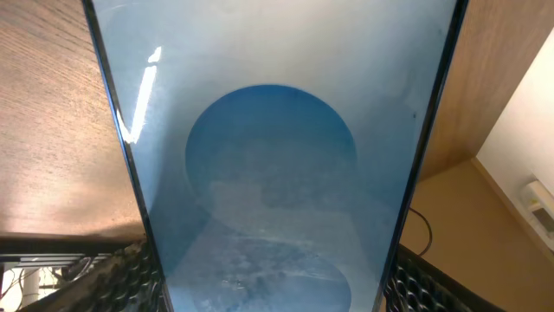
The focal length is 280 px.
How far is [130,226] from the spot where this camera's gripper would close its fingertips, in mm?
451

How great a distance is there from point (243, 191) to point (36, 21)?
0.606ft

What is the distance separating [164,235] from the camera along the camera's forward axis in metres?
0.083

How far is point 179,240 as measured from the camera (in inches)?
3.29

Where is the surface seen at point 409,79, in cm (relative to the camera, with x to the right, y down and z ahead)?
(3.0, -1.8, 6.5)

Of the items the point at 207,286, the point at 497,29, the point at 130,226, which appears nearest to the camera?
the point at 207,286

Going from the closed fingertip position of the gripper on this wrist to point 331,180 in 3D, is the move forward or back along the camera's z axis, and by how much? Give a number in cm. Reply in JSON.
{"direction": "back", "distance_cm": 1.8}

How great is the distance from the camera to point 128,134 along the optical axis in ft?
0.233

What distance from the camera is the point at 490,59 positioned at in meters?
0.379

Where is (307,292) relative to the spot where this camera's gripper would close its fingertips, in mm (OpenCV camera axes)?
(11, 12, -1)

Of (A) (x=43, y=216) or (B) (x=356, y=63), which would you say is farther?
(A) (x=43, y=216)

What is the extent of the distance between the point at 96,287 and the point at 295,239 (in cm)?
5.1

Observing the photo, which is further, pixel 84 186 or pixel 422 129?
pixel 84 186

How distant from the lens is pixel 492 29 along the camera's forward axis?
0.324m

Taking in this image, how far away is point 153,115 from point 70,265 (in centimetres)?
53.9

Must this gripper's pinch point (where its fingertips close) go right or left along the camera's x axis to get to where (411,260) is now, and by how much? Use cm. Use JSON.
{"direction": "right", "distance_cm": 3.9}

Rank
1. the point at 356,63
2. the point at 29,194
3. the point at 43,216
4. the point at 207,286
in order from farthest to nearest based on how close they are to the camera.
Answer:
the point at 43,216
the point at 29,194
the point at 207,286
the point at 356,63

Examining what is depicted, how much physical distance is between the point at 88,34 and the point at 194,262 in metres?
0.177

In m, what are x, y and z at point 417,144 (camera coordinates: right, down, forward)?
(0.036, -0.003, 0.073)

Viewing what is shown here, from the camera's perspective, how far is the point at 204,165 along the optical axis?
75mm

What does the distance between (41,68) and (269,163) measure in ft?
0.680

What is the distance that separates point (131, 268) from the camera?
0.074m

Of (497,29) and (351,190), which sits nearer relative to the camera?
(351,190)

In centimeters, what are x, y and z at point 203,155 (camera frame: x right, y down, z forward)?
(-1.9, 0.0, 7.4)

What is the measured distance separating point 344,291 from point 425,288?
29 mm

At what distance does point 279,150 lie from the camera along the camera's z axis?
0.240ft

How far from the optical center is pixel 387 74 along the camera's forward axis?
64 millimetres
